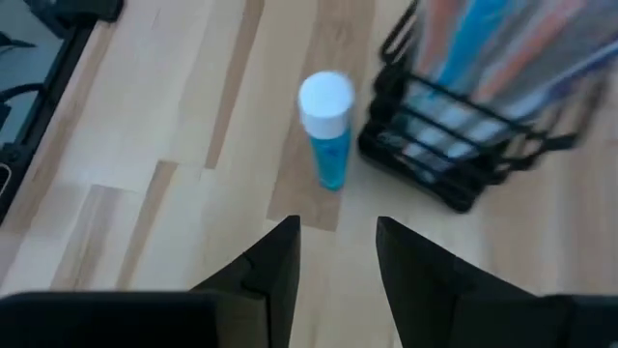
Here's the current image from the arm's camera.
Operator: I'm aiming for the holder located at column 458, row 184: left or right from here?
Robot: right
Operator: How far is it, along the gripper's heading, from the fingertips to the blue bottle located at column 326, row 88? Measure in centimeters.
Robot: 4
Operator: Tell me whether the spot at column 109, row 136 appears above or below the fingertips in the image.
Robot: above
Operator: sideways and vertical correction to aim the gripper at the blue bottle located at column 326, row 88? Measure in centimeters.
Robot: 0 left, 4 up
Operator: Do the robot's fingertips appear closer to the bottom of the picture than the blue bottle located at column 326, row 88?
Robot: yes
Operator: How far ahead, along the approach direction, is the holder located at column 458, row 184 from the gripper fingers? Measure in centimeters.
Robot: 7
